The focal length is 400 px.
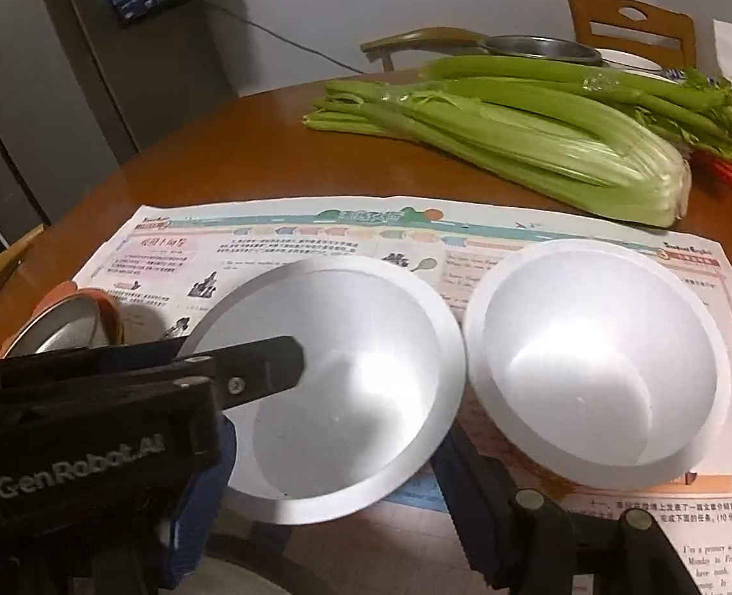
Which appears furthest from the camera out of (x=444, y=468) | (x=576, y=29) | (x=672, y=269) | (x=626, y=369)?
(x=576, y=29)

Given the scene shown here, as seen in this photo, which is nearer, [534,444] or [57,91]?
[534,444]

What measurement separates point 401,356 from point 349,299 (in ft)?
0.103

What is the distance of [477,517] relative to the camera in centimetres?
7.6

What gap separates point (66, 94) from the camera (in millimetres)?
639

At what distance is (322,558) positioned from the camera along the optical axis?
0.127 m

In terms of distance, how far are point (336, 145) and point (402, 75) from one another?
0.288 metres

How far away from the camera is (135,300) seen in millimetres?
267

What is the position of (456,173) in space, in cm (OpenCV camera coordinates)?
(7.5, -10.1, 30.8)

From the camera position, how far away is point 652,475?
83 mm

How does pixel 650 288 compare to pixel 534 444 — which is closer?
pixel 534 444

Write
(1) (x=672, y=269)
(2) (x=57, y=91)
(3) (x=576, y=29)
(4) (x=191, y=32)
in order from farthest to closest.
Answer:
1. (4) (x=191, y=32)
2. (3) (x=576, y=29)
3. (2) (x=57, y=91)
4. (1) (x=672, y=269)

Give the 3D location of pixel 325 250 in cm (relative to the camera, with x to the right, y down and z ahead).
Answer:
(-2.7, -3.1, 25.9)

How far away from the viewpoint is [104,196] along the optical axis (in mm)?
463

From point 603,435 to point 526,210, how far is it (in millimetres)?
166

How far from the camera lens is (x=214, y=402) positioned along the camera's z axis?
0.070 m

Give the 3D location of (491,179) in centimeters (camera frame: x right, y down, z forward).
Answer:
(10.0, -9.4, 29.4)

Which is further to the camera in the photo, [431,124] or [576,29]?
[576,29]

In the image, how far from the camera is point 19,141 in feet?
2.423

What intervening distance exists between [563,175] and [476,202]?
6.9cm

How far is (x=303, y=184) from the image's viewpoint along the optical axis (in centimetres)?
33.8

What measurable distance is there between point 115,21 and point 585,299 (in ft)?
3.760

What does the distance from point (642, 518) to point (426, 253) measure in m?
0.195
